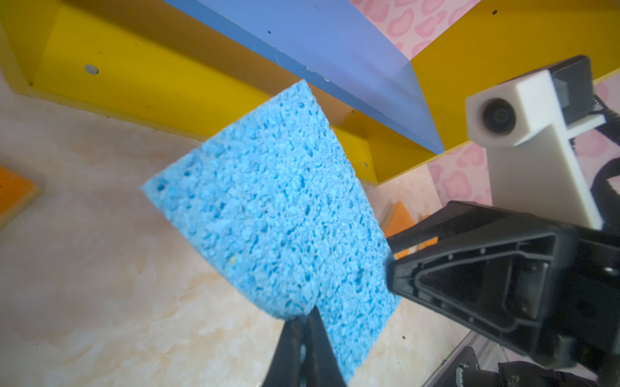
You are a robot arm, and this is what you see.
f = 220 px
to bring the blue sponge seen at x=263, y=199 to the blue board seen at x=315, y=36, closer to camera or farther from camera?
farther

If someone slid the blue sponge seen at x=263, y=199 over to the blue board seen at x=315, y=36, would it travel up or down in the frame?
up

